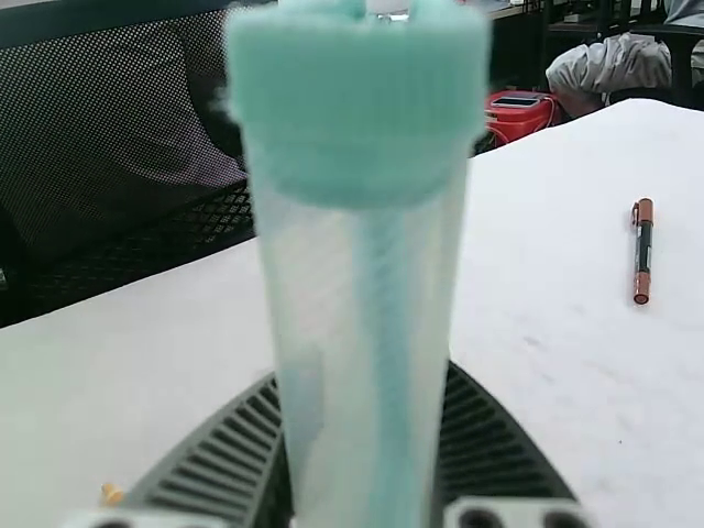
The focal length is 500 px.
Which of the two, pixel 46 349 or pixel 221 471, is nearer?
pixel 221 471

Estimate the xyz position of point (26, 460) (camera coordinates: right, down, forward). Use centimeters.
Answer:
(-19.0, 11.3, 28.8)

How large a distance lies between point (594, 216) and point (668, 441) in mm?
225

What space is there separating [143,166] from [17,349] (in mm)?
314

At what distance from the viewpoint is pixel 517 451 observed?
115mm

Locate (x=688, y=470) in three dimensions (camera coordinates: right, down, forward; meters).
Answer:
(0.149, 0.092, 0.221)

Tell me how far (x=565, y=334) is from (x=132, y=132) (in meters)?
0.542

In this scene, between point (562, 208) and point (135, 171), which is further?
point (135, 171)

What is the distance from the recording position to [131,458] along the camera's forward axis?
10.91 inches

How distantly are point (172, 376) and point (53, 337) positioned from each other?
0.131 metres

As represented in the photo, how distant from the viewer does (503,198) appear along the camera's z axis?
0.465 meters

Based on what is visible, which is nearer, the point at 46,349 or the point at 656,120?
the point at 46,349

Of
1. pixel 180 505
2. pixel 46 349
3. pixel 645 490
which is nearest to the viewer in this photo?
pixel 180 505

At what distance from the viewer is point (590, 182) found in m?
0.467

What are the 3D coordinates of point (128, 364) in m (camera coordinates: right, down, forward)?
(-0.157, 0.069, 0.347)

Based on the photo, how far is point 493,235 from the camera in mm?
413

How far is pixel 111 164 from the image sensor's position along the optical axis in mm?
619

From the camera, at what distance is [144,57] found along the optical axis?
0.574 metres

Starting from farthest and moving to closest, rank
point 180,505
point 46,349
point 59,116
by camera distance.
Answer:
point 59,116 > point 46,349 > point 180,505

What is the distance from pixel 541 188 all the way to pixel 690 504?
31.7 cm

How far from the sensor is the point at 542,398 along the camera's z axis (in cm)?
26.6

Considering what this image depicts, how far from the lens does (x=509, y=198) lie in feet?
1.519

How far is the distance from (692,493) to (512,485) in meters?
0.163
